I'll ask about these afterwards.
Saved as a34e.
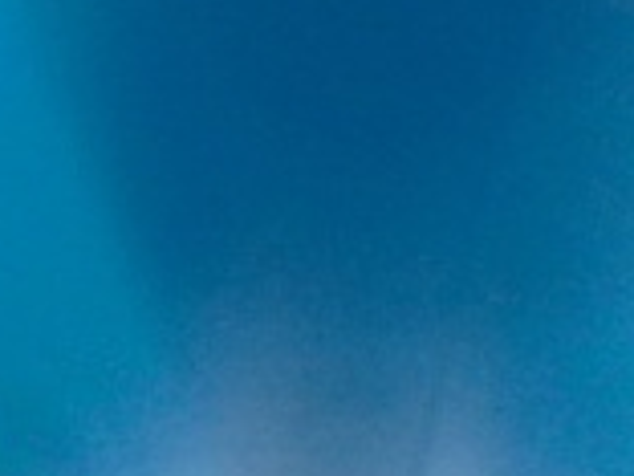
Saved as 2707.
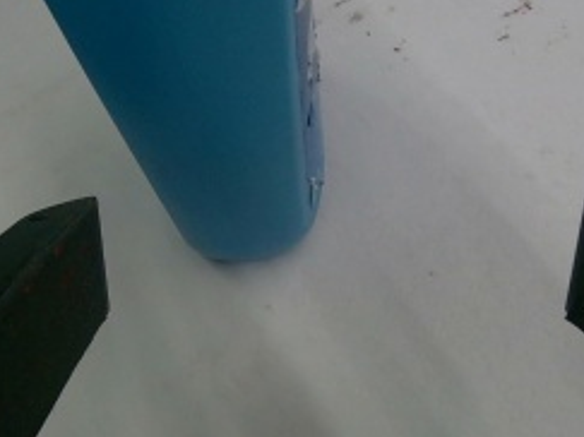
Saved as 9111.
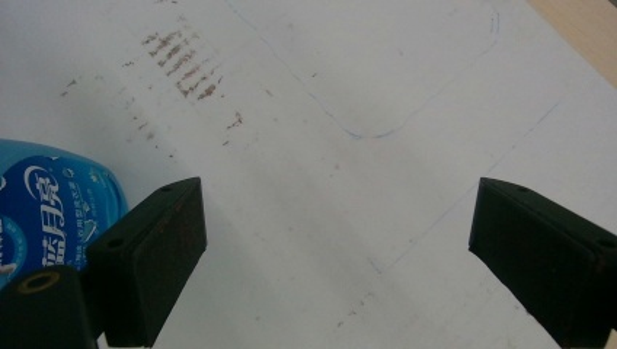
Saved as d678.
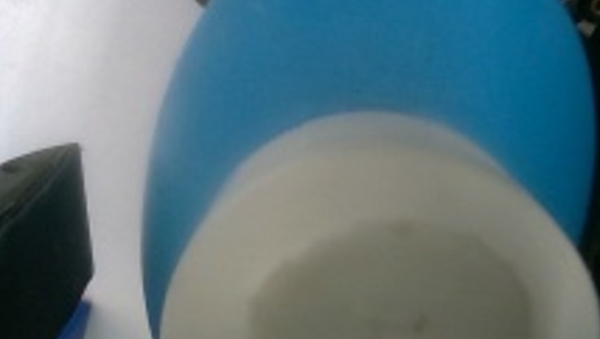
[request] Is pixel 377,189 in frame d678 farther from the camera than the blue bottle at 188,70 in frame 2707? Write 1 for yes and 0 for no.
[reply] 0
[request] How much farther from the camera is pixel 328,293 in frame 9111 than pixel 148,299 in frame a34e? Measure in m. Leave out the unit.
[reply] 0.171
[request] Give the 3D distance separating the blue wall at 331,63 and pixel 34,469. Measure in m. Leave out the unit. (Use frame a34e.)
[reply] 0.042
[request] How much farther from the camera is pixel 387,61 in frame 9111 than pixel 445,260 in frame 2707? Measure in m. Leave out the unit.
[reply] 0.094
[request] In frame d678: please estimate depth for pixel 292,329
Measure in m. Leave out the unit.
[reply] 0.059
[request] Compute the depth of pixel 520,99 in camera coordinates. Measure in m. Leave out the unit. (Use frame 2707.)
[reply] 0.183
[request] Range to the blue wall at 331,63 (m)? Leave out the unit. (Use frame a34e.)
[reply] 0.041
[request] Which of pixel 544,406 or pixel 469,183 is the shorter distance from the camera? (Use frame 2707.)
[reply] pixel 544,406
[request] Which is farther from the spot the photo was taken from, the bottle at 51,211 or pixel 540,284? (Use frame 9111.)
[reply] bottle at 51,211
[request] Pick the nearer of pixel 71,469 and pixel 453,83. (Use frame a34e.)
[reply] pixel 453,83
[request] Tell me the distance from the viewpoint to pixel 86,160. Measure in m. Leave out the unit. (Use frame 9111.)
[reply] 0.202
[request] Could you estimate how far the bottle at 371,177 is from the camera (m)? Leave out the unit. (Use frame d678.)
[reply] 0.059
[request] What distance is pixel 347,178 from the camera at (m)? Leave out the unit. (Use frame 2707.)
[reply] 0.174
